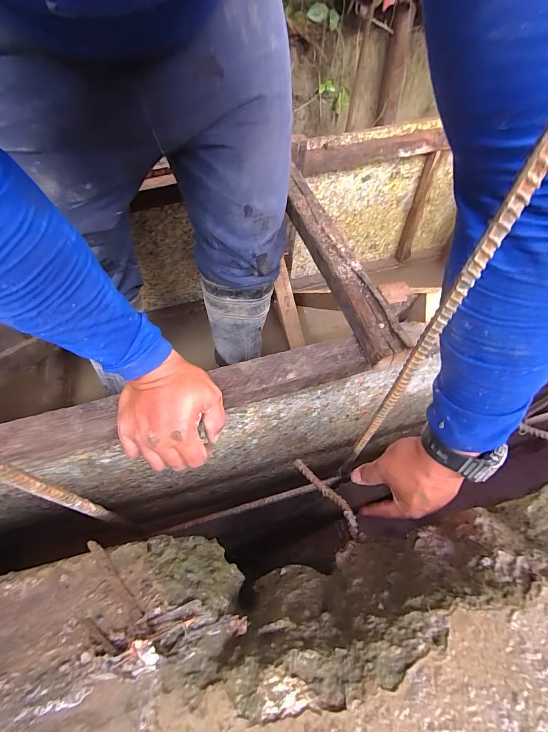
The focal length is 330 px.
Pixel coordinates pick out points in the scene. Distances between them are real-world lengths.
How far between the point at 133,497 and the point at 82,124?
56.3cm

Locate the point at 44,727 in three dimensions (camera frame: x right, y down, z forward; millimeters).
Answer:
(-147, 232, 211)

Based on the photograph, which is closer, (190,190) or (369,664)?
(369,664)

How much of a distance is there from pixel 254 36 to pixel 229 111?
79 mm

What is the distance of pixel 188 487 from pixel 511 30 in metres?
0.657

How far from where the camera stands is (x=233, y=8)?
36.4 centimetres

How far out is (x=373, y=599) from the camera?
0.272m

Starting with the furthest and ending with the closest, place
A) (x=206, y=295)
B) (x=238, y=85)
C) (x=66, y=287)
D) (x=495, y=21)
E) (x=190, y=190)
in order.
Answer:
(x=206, y=295) → (x=190, y=190) → (x=238, y=85) → (x=66, y=287) → (x=495, y=21)

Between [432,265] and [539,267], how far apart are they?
3.417ft

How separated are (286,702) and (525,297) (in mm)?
309

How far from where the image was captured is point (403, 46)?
0.738 metres

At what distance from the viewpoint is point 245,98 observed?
0.419 metres

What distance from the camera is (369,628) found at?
9.77 inches

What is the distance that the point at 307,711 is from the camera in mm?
210

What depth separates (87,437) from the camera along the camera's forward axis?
1.291 feet

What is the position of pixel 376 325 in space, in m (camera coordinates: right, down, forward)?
(0.129, -0.051, 0.412)

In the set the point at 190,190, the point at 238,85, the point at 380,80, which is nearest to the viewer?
the point at 238,85

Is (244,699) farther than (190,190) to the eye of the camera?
No

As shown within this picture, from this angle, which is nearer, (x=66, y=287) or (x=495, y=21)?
(x=495, y=21)

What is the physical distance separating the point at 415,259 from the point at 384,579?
109.3 cm

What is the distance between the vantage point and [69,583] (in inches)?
10.22

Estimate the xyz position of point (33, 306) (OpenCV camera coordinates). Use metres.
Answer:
(-0.200, -0.050, 0.273)

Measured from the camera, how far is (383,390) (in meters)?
0.513
